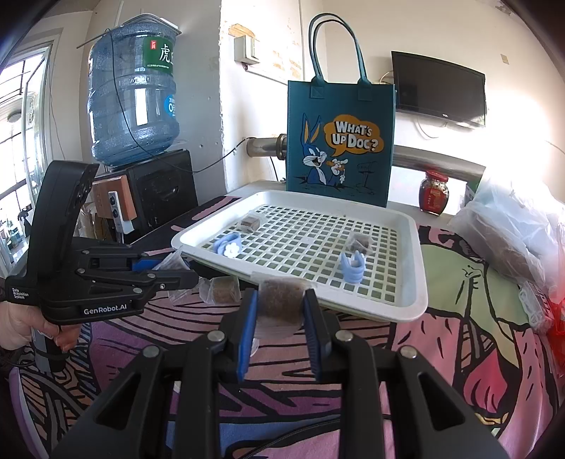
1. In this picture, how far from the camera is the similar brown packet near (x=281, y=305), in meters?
0.117 m.
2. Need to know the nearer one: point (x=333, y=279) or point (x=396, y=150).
Point (x=333, y=279).
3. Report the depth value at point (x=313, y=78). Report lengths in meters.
0.397 m.
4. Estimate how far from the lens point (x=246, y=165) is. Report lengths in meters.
0.656 m.
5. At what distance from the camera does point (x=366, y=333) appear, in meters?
0.180 m.
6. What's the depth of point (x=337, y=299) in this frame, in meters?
0.175 m.
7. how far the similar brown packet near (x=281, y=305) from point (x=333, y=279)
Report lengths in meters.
0.132 m.
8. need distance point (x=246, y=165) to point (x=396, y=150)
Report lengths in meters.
0.449 m.
